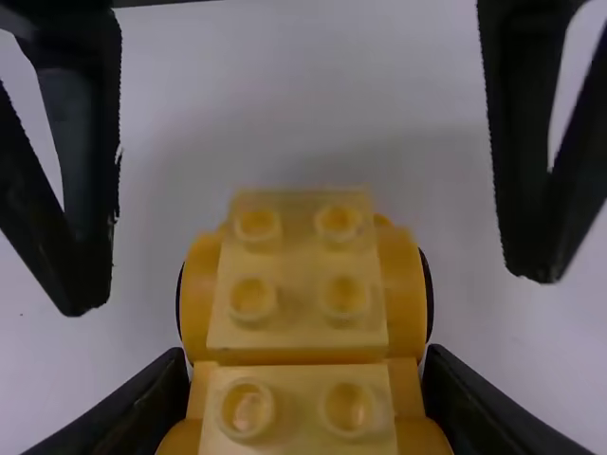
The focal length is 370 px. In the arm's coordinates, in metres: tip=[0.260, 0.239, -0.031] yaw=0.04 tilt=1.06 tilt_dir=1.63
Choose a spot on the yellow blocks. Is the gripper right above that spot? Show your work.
Yellow blocks: pixel (296, 327)
Spot straight below the gripper: (307, 368)
Gap right in the image ≈ -0.001 m
Gap up in the image ≈ -0.002 m
Image right, in the arm's axes = (cos(yaw), sin(yaw)) = (cos(0.04), sin(0.04)) = (0.999, 0.040)
Image up, in the arm's axes = (-sin(yaw), cos(yaw)) = (-0.040, 0.999)
Move = gap right × image right + gap up × image up = -0.001 × (0.999, 0.040) + (-0.002) × (-0.040, 0.999) = (-0.001, -0.002) m
Goal = tip + move = (0.260, 0.239) + (-0.001, -0.002) = (0.259, 0.237) m
Distance to move = √((-0.001)² + (-0.002)²) = 0.002 m
Lined up (within 0.02 m)? 0.002 < 0.02, so yes
